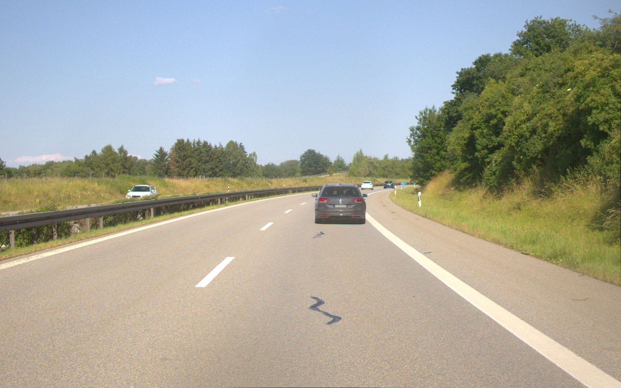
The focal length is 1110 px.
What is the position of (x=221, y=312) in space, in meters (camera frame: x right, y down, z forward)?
(-1.00, 1.40, 12.75)

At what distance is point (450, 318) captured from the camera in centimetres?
1238

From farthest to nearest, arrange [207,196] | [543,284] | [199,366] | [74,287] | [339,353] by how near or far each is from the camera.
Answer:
[207,196]
[543,284]
[74,287]
[339,353]
[199,366]

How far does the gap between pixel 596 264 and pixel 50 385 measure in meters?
12.8

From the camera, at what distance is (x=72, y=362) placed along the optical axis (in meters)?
9.20

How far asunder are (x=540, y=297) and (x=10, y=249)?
1226 cm

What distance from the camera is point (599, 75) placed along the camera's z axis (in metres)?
38.5

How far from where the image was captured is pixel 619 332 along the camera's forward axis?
1137 cm

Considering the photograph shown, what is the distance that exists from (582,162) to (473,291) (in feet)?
91.5

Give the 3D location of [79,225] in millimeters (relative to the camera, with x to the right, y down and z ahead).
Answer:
(-6268, 960, 30284)

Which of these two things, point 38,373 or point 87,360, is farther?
point 87,360

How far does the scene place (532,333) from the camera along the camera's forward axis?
1121cm

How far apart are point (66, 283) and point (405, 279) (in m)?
5.17

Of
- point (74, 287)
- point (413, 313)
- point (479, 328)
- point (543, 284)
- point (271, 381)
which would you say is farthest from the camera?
point (543, 284)

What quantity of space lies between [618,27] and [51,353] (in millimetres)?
39405

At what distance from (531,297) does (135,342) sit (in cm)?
635

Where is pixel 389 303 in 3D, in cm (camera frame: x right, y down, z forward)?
(101, 141, 1380)

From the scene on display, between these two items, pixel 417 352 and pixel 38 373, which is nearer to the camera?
pixel 38 373

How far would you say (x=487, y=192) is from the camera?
61.1m

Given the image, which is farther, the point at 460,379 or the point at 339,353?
the point at 339,353

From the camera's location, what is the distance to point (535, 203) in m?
43.2

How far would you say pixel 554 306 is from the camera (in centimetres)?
1368

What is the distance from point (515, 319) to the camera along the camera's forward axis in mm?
12296
